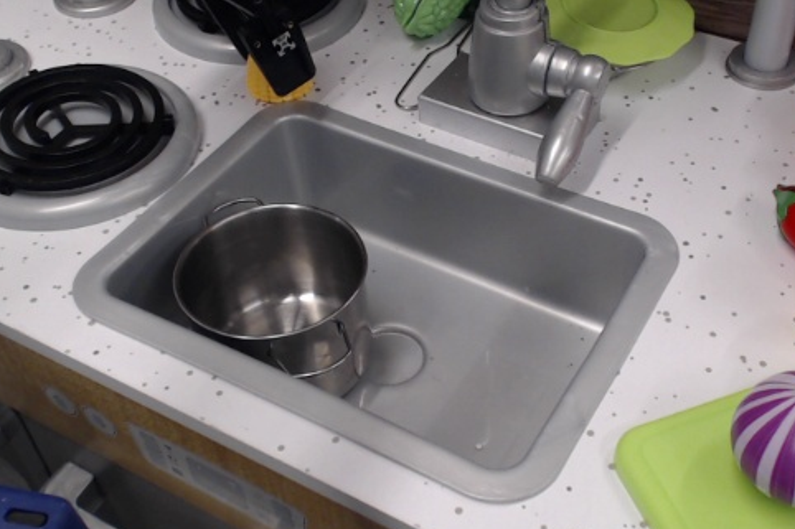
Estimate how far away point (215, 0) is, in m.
0.572
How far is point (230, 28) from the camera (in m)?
0.586
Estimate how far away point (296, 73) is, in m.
0.558
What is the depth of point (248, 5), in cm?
50.4
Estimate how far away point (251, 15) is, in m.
0.518
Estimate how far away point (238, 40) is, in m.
0.593
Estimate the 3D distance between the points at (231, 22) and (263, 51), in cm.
7.0
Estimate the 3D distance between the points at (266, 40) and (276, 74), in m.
0.023
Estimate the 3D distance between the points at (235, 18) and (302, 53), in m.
0.061
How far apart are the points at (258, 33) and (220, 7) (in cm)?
6.9
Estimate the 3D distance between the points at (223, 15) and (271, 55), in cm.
6.8
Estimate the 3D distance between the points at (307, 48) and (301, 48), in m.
0.006
